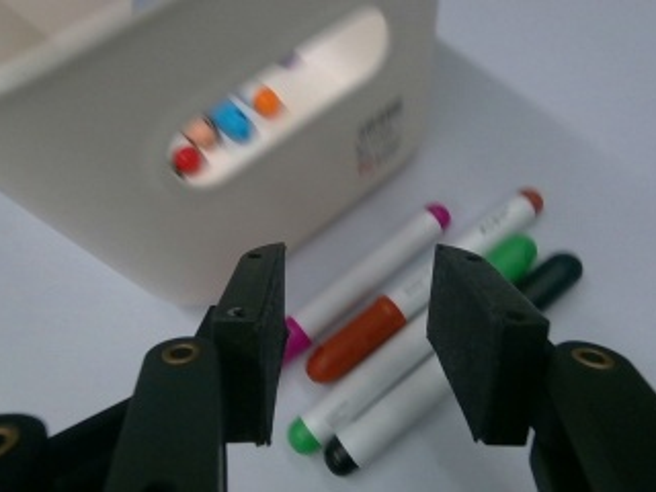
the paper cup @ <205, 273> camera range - No paper cup in this image
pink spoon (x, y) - No pink spoon in view
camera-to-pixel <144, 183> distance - 0.128 metres
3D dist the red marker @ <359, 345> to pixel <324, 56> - 0.184 metres
